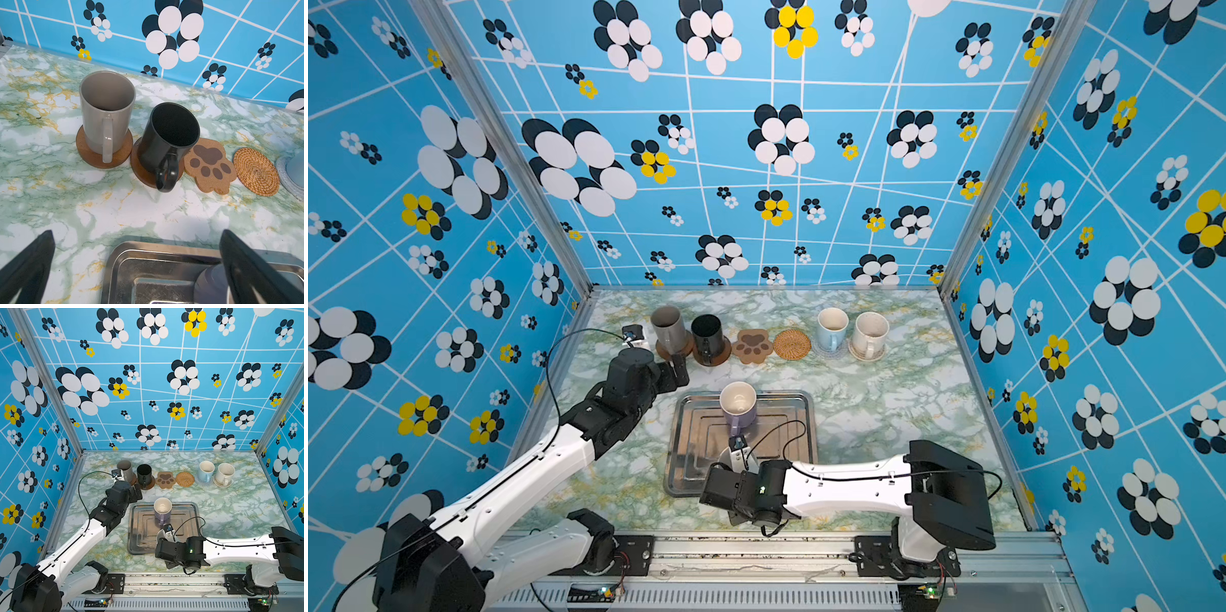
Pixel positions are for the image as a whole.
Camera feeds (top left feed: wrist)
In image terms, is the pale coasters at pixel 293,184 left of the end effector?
no

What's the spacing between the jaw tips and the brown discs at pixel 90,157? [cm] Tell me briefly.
Approximately 23.5 centimeters.

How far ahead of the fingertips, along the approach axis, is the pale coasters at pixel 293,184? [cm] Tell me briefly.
23.0 centimeters forward.

